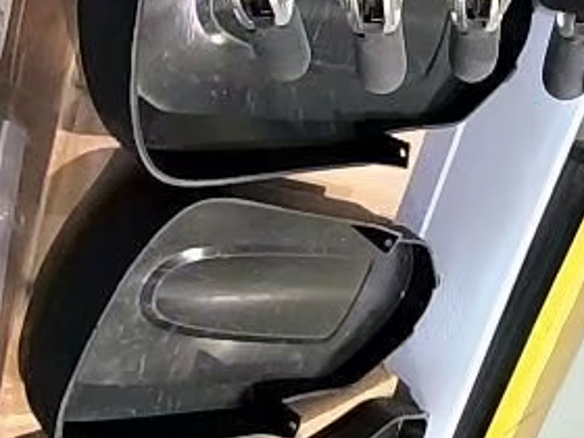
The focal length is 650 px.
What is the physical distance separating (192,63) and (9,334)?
14.5cm

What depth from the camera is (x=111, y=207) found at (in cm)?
29.6

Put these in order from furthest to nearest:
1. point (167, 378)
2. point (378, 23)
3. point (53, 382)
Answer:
point (167, 378) → point (53, 382) → point (378, 23)

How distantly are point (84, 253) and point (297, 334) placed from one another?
14.7 cm

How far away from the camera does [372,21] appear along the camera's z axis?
0.534 feet

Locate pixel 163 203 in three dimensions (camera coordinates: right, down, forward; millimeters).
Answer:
(-53, -7, 292)

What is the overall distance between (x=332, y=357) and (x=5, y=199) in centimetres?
21.7

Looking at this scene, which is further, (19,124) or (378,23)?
(19,124)

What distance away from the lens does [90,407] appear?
12.61 inches

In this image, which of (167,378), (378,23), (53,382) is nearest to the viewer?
(378,23)

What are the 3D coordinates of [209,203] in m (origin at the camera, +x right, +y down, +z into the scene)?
(-0.036, -0.007, 0.306)

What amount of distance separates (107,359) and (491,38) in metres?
0.23

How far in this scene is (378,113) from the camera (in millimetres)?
357

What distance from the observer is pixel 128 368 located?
1.075 ft

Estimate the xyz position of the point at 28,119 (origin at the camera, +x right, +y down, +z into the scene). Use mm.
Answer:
(-106, -41, 293)

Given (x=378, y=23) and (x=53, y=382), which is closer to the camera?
(x=378, y=23)

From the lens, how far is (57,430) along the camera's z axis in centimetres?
29.1

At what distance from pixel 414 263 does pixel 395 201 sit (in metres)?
0.05

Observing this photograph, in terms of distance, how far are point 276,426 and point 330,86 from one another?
199 mm

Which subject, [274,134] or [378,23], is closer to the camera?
[378,23]

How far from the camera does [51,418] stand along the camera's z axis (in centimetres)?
29.3

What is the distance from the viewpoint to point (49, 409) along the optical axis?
0.29m

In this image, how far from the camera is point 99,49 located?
251 mm
